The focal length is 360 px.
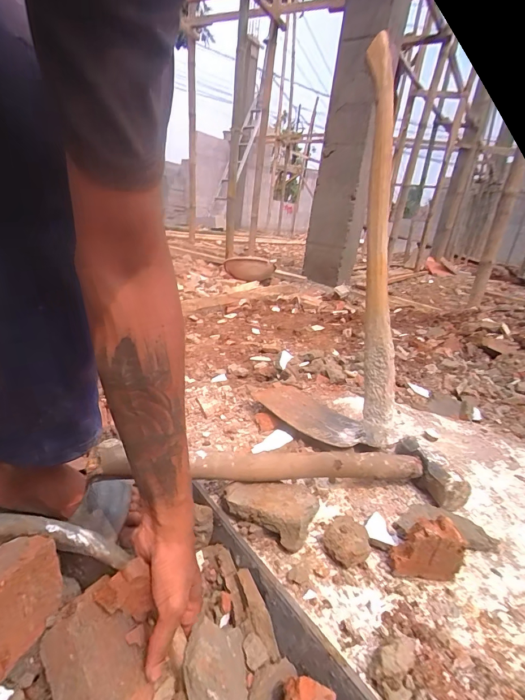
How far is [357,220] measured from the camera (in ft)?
8.415

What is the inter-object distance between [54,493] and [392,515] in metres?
0.462

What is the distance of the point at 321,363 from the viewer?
3.559 feet

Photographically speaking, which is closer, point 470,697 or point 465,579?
point 470,697

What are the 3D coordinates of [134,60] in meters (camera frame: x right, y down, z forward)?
(-0.071, -0.161, 0.202)

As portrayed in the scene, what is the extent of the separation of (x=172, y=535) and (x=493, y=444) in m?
0.673

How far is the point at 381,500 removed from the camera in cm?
54.2

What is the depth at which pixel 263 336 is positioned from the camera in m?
1.468

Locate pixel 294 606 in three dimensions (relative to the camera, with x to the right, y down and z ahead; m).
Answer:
(0.034, 0.271, 0.382)

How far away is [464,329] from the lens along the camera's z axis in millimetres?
1543

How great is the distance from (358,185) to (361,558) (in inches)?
95.74

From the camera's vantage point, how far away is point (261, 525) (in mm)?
445

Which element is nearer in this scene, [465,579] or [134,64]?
[134,64]

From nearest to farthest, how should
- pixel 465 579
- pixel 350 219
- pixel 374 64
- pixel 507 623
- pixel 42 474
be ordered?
pixel 507 623
pixel 465 579
pixel 42 474
pixel 374 64
pixel 350 219

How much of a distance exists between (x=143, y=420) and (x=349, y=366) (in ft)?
2.851

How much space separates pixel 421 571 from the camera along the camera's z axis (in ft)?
1.356

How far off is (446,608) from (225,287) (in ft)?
6.794

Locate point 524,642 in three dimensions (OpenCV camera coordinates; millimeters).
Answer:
(261, 292, 362)

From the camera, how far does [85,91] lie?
211 millimetres

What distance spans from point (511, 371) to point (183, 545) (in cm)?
118.4

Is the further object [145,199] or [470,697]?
[470,697]

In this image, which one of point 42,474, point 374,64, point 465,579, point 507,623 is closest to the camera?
point 507,623

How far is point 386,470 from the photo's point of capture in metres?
0.537
